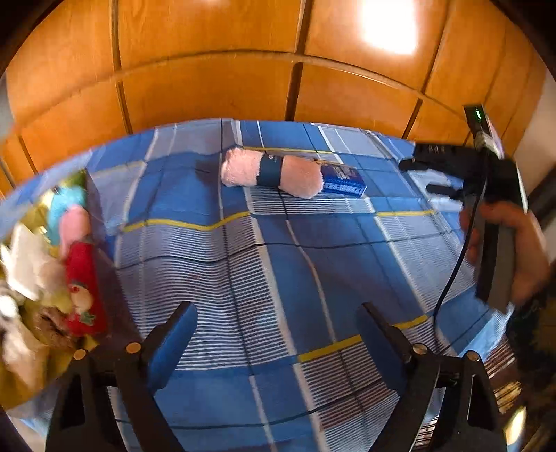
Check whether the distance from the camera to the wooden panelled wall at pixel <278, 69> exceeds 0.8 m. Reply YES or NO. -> NO
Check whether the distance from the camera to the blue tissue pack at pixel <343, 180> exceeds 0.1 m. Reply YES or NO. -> YES
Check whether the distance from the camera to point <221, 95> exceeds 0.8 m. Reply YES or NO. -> NO
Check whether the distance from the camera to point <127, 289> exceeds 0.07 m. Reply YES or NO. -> YES
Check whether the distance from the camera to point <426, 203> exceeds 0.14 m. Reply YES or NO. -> YES
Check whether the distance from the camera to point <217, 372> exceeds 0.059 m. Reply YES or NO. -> YES
